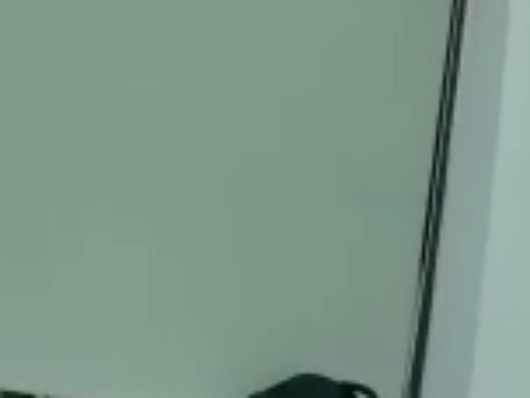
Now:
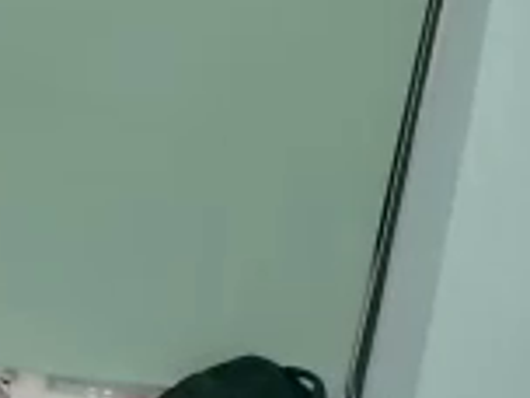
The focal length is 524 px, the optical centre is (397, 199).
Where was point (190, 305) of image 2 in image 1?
[245, 330]
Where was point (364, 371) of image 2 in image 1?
[419, 383]
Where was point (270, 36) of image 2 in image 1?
[300, 69]
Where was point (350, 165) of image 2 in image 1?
[388, 185]
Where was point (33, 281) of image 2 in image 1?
[97, 317]
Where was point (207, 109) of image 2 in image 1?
[247, 144]
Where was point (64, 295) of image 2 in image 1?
[127, 328]
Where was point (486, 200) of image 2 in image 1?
[522, 207]
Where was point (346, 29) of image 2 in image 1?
[373, 54]
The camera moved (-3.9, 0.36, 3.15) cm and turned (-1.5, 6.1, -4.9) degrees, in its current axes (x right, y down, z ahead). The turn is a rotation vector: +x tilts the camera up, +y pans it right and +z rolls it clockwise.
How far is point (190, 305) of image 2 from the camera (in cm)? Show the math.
In image 1: (245, 330)
Lens distortion: too large to triangulate
Depth ~ 103.1 cm
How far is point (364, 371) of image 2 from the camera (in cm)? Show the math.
In image 1: (419, 383)
Lens distortion: too large to triangulate
Depth ~ 121.1 cm
